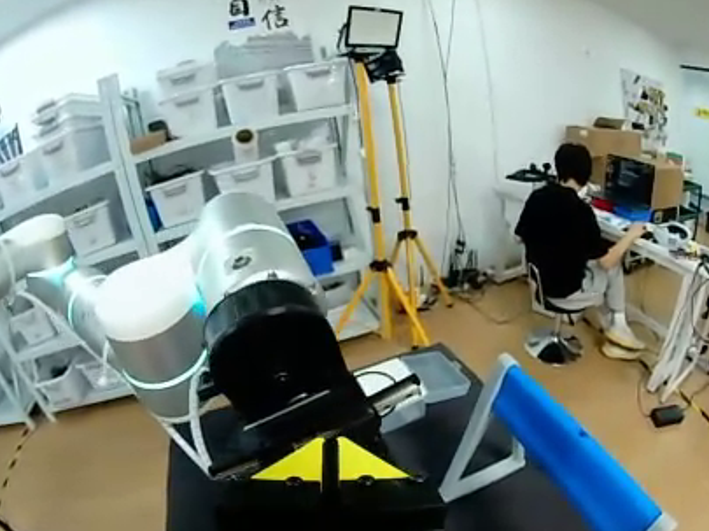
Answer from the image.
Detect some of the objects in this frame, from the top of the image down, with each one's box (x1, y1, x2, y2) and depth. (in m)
1. white storage bin: [284, 60, 347, 112]; 1.539 m
2. white storage bin: [156, 60, 215, 96]; 1.445 m
3. white storage bin: [222, 72, 278, 126]; 1.528 m
4. white storage bin: [159, 86, 219, 138]; 1.524 m
5. white storage bin: [32, 93, 103, 128]; 1.261 m
6. cardboard box: [564, 126, 642, 158]; 2.288 m
7. cardboard box: [130, 130, 170, 154]; 1.445 m
8. white storage bin: [282, 144, 338, 196]; 1.716 m
9. white storage bin: [210, 158, 277, 202]; 1.595 m
10. white storage bin: [149, 170, 205, 226]; 1.642 m
11. white storage bin: [65, 200, 117, 256]; 1.558 m
12. blue plastic bin: [287, 219, 334, 275]; 2.066 m
13. white storage bin: [11, 298, 56, 345]; 1.668 m
14. white storage bin: [33, 356, 89, 407]; 1.738 m

